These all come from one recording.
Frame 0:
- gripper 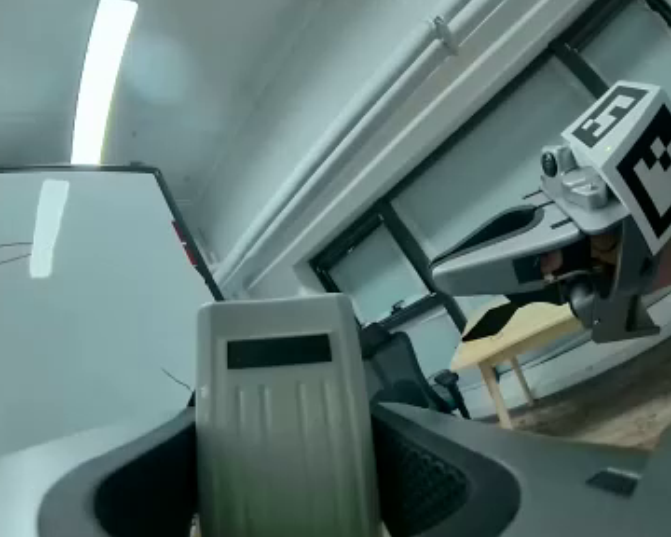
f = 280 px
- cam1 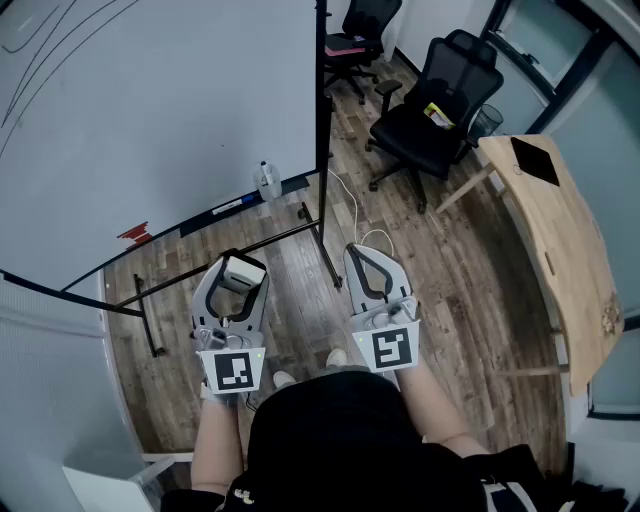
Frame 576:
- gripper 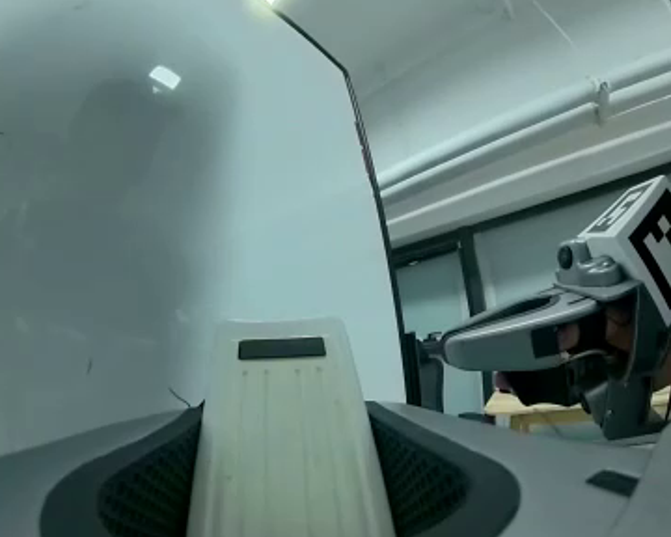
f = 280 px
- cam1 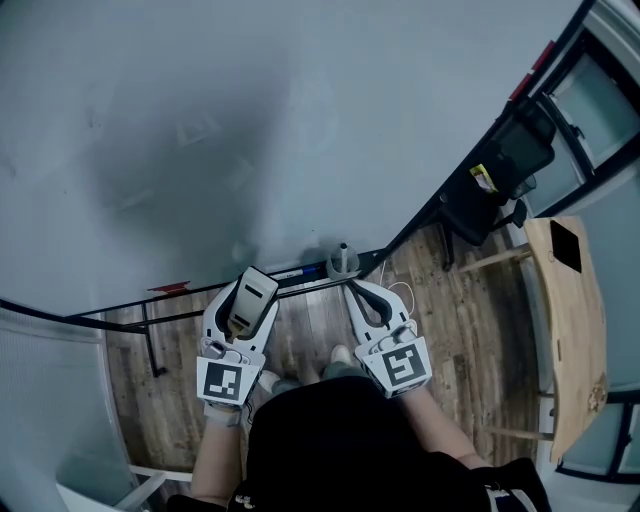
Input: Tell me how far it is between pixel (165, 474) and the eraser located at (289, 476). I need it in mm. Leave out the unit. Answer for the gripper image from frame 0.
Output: 43
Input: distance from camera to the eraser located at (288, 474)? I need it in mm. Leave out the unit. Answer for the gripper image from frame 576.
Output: 76
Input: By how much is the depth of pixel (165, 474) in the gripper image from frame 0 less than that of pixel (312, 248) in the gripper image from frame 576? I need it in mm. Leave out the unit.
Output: 232
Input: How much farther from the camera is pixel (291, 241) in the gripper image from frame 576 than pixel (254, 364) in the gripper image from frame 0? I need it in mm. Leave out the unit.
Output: 177
